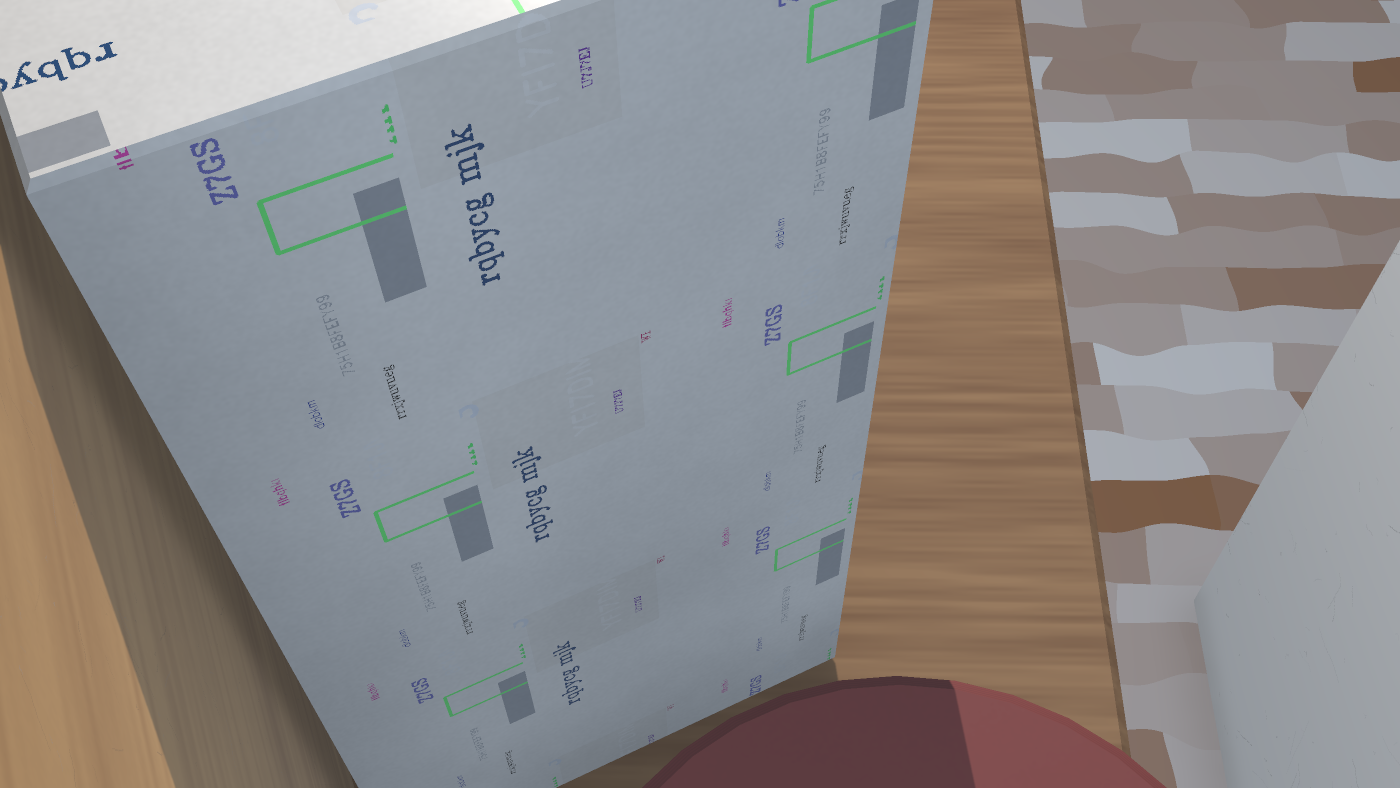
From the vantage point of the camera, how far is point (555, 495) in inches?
7.91

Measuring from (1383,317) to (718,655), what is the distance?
26.05 inches

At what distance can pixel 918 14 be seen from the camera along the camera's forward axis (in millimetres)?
160

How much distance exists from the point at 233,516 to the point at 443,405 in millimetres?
26

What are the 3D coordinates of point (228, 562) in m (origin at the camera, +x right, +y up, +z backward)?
(-0.064, -0.023, -0.210)

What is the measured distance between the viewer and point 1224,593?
1.073 meters

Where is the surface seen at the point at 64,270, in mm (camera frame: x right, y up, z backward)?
(-65, 13, -158)

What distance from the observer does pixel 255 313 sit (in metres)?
0.149

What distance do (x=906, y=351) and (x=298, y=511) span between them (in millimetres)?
183

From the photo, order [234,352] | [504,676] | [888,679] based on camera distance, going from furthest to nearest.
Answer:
1. [504,676]
2. [888,679]
3. [234,352]

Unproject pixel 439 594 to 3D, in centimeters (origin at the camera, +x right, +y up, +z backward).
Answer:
(-3.5, -2.7, -20.7)

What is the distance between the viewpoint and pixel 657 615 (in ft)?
0.798

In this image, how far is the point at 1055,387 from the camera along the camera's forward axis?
329mm

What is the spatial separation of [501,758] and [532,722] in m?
0.011

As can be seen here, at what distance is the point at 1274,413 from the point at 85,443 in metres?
1.212

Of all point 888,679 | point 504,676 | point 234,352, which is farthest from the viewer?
point 504,676

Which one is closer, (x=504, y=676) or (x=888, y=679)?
(x=888, y=679)

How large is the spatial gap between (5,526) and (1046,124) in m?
1.385

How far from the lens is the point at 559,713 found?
25.5 centimetres

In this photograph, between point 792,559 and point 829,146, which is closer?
point 829,146

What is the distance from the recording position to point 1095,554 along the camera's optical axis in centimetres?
30.7

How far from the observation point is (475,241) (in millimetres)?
155
